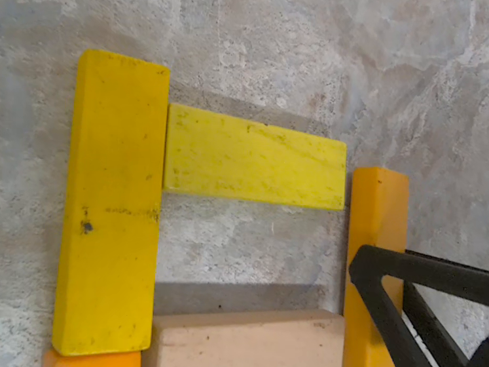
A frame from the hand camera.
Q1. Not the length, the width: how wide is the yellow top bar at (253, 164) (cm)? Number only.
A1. 2.8

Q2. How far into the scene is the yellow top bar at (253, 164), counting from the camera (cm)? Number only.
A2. 16.7

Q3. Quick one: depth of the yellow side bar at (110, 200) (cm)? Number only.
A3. 13.8

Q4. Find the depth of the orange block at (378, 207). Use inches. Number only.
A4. 8.0

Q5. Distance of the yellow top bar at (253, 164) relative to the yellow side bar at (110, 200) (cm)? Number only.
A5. 5.7

